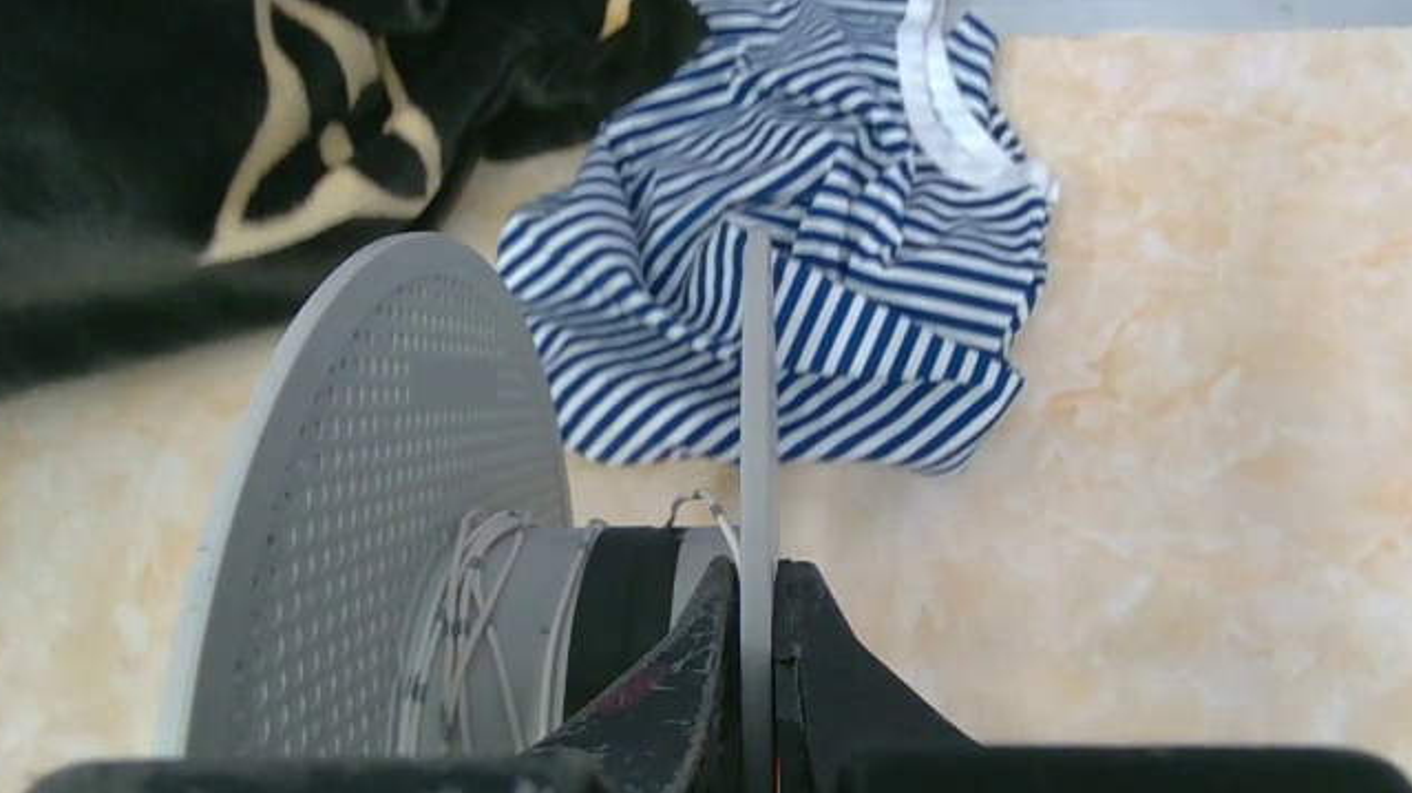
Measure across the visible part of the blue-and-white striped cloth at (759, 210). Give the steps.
Real size ≈ 21.8 cm
Edges: (530, 204), (1049, 219)
Size in pixels = √((1049 − 530)² + (219 − 204)²) = 519 px
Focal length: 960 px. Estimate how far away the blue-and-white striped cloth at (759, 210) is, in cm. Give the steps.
Depth = focal length × real size / size in pixels = 960 × 21.8 / 519 = 40.3 cm
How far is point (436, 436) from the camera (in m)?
0.17
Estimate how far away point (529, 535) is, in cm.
18.6
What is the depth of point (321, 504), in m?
0.14
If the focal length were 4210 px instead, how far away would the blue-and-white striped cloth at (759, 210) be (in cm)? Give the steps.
Depth = focal length × real size / size in pixels = 4210 × 21.8 / 519 = 176.8 cm
